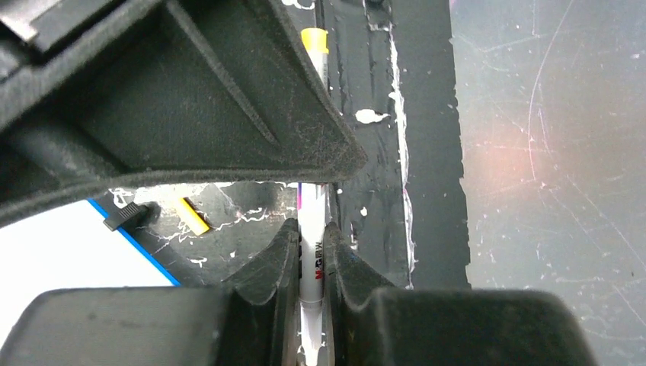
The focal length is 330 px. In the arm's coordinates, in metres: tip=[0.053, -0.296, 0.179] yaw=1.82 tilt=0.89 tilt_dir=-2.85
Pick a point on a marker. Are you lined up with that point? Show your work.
Marker: pixel (312, 192)
Going straight down, the gripper lands at: (322, 206)
Offset right in the image ~ 0.002 m
Offset up in the image ~ 0.015 m
Image right, in the arm's axes = (cos(yaw), sin(yaw)) = (cos(1.82), sin(1.82)) = (-0.247, 0.969)
Image up, in the arm's axes = (-sin(yaw), cos(yaw)) = (-0.969, -0.247)
Move = offset right * image right + offset up * image up = 0.002 * (-0.247, 0.969) + 0.015 * (-0.969, -0.247) = (-0.015, -0.002) m
New position = tip + move = (0.053, -0.296) + (-0.015, -0.002) = (0.038, -0.298) m
Distance to move = sqrt((-0.015)**2 + (-0.002)**2) = 0.015 m
Lined up (within 0.02 m)? 0.015 < 0.02, so yes
